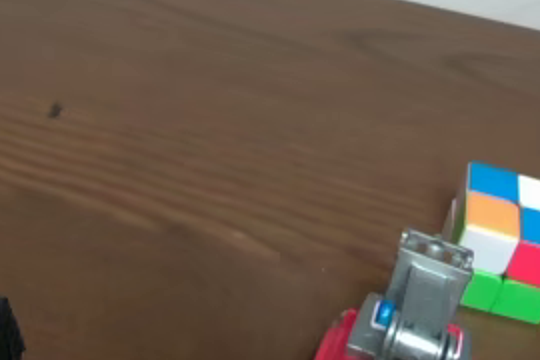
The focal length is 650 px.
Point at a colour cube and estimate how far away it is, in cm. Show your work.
Location: (509, 211)
Edges: (490, 310), (528, 176)
Size in pixels = √((528 - 490)² + (310 - 176)²) = 139 px
True size ≈ 6.7 cm
Distance = focal length × true size / size in pixels = 650 × 6.7 / 139 = 31.3 cm
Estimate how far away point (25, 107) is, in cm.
38.5
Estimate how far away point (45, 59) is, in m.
0.432
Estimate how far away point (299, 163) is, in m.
0.383
